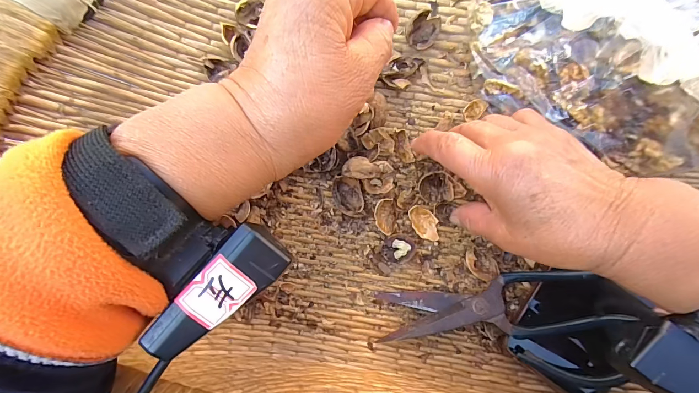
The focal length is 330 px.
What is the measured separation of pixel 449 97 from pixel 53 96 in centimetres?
29.7

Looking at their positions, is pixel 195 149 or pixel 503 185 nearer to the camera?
pixel 195 149

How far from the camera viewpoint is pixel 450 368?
27.4 cm

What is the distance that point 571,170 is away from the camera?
0.188m

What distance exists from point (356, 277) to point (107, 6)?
0.278m

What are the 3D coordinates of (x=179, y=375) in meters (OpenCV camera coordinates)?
(-0.102, 0.108, 0.197)

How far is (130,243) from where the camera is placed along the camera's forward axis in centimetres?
11.7

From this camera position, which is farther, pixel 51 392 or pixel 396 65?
pixel 396 65

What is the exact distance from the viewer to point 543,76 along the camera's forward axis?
0.265 metres

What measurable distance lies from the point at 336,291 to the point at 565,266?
0.173m

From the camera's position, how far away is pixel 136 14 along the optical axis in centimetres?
24.2

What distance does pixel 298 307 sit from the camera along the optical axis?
0.283 metres

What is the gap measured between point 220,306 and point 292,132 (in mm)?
84

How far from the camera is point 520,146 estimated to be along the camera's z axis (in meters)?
0.192

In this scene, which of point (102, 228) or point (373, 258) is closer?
point (102, 228)

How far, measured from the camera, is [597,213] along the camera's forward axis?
176mm

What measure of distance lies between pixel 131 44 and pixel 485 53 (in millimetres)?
275

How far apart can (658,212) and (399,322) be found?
0.193 m

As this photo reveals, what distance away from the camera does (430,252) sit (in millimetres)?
292

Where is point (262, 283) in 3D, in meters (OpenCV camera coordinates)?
(-0.041, 0.041, 0.152)

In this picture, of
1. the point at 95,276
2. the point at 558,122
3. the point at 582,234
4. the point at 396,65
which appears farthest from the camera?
the point at 396,65

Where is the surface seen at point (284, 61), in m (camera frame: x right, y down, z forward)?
(-0.027, -0.056, 0.135)

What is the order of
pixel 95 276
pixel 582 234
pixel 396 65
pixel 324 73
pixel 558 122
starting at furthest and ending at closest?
pixel 396 65, pixel 558 122, pixel 582 234, pixel 324 73, pixel 95 276
